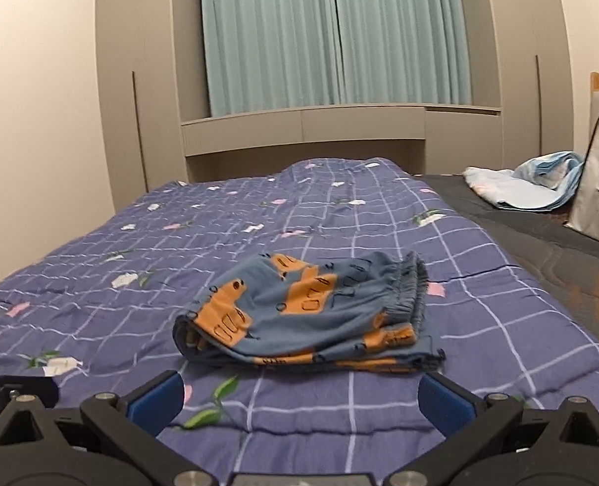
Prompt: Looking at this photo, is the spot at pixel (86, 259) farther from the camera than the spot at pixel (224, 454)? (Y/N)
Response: Y

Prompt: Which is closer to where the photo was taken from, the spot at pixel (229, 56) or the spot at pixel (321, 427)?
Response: the spot at pixel (321, 427)

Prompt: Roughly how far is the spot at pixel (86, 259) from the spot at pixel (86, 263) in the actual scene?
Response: 1.3 in

